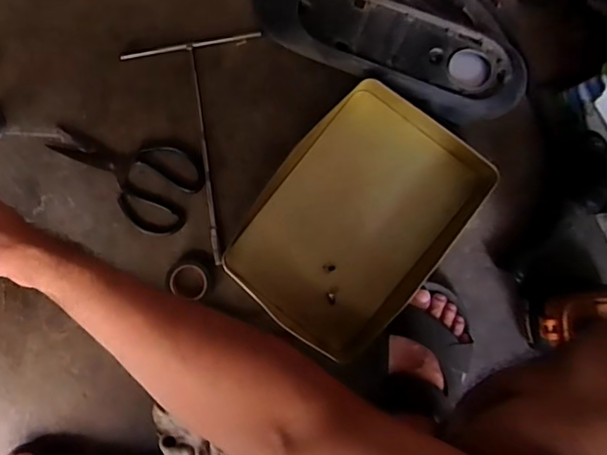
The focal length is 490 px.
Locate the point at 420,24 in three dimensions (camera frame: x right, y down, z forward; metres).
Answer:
(0.147, -0.261, 0.650)

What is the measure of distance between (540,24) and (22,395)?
88.2 cm

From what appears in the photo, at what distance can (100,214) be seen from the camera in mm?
656

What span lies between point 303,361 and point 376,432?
68mm

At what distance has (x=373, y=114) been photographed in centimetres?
68.1

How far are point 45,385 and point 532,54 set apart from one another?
0.82 m

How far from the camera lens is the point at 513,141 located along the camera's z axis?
685mm

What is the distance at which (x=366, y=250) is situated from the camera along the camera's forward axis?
679mm

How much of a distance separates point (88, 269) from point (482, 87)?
55.5 centimetres

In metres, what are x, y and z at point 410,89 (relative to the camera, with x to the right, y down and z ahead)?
(0.132, -0.176, 0.641)

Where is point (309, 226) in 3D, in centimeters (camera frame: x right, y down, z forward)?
(0.4, -0.1, 67.3)

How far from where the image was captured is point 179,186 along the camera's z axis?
0.66m

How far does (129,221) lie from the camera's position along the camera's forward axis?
2.158 feet

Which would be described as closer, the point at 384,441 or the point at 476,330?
the point at 384,441

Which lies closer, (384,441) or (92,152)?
(384,441)

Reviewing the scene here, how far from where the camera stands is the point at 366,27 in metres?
0.65

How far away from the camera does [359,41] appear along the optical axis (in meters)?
0.65

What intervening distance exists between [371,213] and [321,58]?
0.22 m

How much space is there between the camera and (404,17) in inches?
25.59

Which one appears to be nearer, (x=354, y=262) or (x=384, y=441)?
(x=384, y=441)

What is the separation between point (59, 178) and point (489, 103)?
589 millimetres
